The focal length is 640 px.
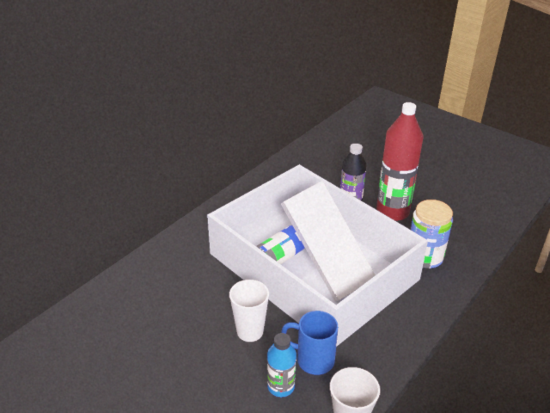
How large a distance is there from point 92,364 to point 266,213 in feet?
1.86

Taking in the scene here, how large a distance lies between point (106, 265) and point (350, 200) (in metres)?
1.38

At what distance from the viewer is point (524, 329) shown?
7.726 ft

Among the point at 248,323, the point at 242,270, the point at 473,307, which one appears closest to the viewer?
the point at 248,323

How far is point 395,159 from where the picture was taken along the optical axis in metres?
1.55

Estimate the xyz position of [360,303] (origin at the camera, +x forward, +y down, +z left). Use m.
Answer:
(1.321, 0.199, -0.176)

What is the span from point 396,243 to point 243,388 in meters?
0.49

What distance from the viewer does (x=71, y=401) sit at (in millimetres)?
1226

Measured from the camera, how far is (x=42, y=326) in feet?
4.50

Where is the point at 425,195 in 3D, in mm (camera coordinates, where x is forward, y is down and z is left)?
(1746, -29, -410)

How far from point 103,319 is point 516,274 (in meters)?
1.79

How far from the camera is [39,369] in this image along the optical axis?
1.28 m

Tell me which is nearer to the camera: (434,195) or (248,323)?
(248,323)

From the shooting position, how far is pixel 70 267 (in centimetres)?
258.6

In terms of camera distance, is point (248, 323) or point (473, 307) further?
point (473, 307)

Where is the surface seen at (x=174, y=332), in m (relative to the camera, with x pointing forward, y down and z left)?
(1.361, 0.266, 0.214)

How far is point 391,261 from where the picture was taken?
1.53 meters

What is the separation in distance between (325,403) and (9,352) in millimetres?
649

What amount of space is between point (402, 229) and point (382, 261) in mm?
120

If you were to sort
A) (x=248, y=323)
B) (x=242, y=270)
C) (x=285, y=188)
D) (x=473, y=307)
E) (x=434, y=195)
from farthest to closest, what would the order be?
(x=473, y=307)
(x=434, y=195)
(x=285, y=188)
(x=242, y=270)
(x=248, y=323)

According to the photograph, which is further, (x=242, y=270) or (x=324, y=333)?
(x=242, y=270)

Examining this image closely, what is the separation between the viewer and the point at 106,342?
4.394 feet

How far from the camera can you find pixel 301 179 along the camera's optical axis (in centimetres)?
165.1
